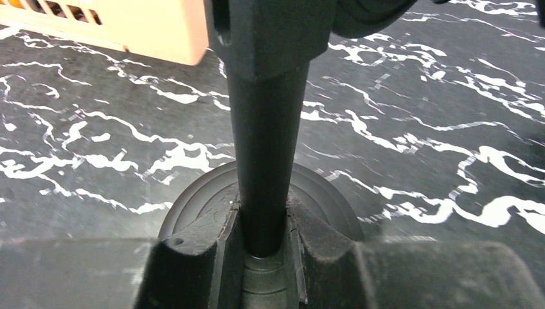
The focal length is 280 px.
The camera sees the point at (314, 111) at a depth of 22 cm.
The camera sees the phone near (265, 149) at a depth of 8 cm.
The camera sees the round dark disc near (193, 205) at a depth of 16 cm.
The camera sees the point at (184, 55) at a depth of 23 cm.
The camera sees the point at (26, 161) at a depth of 19 cm.
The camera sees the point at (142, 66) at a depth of 24 cm.
